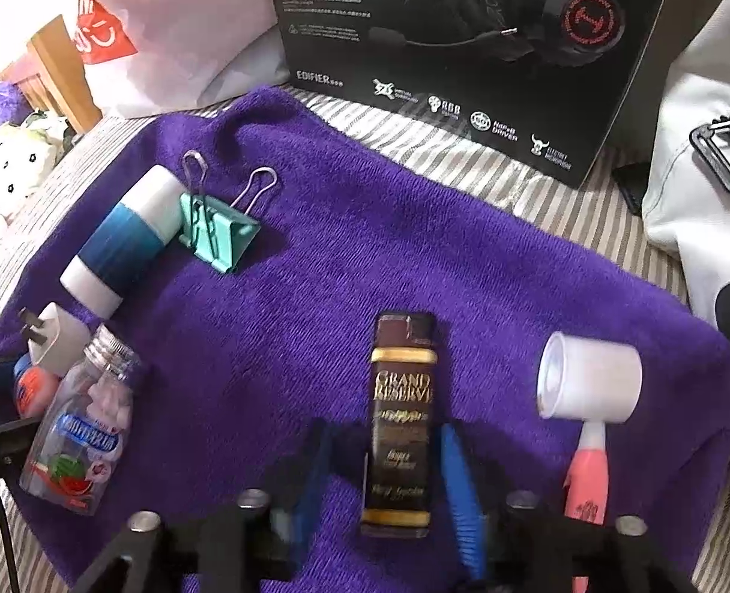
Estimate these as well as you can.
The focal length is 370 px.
### How do the fuzzy purple towel @ (440, 264) and the spot at (596, 207) compare, which is closer to the camera?
fuzzy purple towel @ (440, 264)

### For the log: distance between the glossy rectangular lighter @ (400, 426) and the spot at (616, 216) in centimeters? Digits only.
16.6

### I'm trying to tell which is farther from the camera, the spot at (368, 62) or the glossy rectangular lighter @ (400, 426).
spot at (368, 62)

### Going by depth from the camera, is the spot at (616, 216) the nearer one relative to the spot at (625, 61)?
No

### What's the distance between the fuzzy purple towel @ (440, 264) and the spot at (625, 61) in centimeters? Digits only.
12.7

### Distance of the spot at (600, 454) from the lens in centimeters? Digits only.
10.1

